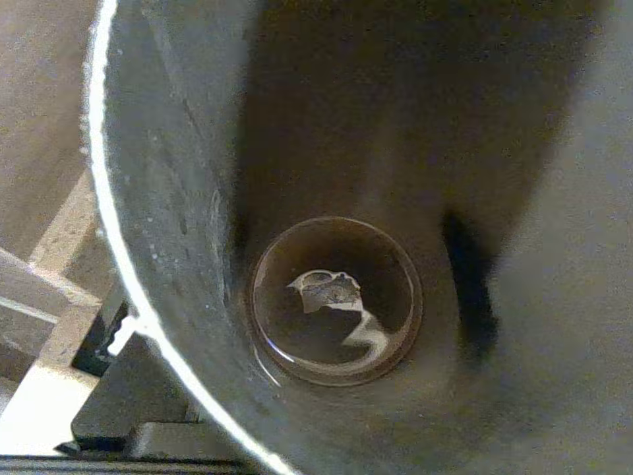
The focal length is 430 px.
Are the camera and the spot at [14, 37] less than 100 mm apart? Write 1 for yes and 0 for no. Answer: 0
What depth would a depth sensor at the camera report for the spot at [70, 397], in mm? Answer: About 220 mm.
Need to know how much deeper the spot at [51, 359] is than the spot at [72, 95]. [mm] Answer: About 30 mm.
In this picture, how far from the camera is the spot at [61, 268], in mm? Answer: About 195 mm.
